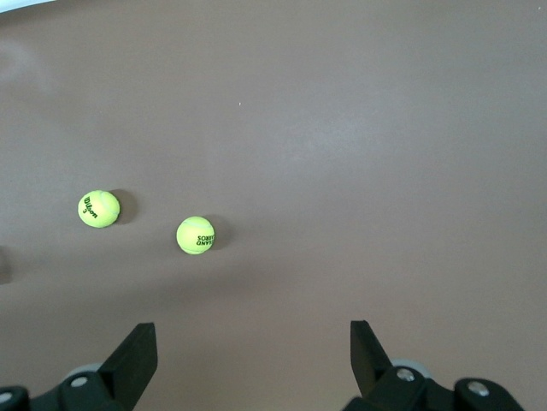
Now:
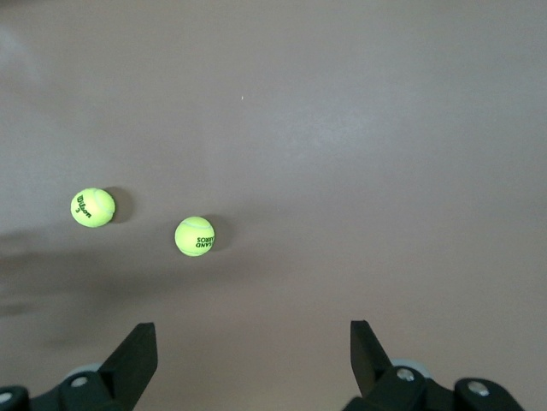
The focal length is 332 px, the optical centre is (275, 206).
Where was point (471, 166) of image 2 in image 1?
[459, 165]
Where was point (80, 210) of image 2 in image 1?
[87, 210]
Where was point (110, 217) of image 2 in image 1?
[115, 218]
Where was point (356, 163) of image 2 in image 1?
[349, 164]
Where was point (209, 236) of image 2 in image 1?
[209, 235]
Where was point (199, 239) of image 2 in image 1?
[199, 237]
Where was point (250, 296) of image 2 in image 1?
[249, 293]
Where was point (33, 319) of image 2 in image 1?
[41, 318]
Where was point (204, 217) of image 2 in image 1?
[205, 217]
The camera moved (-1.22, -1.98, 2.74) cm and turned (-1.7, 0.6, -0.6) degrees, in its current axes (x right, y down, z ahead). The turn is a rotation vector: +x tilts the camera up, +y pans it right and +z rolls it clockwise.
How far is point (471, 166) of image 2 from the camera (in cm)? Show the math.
In image 1: (459, 165)
Lens distortion: small
With the camera's turn undone = (459, 165) rotated by (1.7, -0.6, 0.6) degrees = (456, 157)
Disparity in x = 456 - 471 = -15 px
Pixels from centre = 456 - 275 = 181 px
Depth = (focal length * move right - pixels from centre * move ahead) / disparity = (332 * (-1.22) - 181 * 2.74) / (-15) = (-405.04 - 495.94) / (-15) = -900.98 / (-15) = 60.1 cm
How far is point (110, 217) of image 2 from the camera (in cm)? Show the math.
In image 1: (115, 218)
Lens distortion: small
With the camera's turn undone = (115, 218) rotated by (1.7, -0.6, 0.6) degrees = (111, 206)
Disparity in y = 206 - 217 = -11 px
Pixels from centre = 206 - 206 = 0 px
Depth = (focal length * move down - pixels from centre * move ahead) / disparity = (332 * (-1.98) - 0 * 2.74) / (-11) = (-657.36 - 0) / (-11) = -657.36 / (-11) = 59.8 cm
